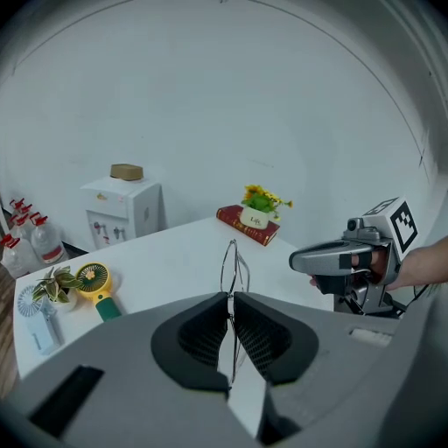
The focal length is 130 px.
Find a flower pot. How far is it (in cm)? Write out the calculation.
Location: (254, 218)
Opposite edges: (241, 214), (266, 223)
Size in pixels = √((266 - 241)² + (223 - 214)²) = 27 px
True size ≈ 11.5 cm
Depth = focal length × true size / size in pixels = 130 × 11.5 / 27 = 55.4 cm
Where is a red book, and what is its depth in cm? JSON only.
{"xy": [228, 215], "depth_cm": 61.4}
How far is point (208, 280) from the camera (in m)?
0.327
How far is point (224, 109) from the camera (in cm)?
54.3
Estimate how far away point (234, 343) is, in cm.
20.4
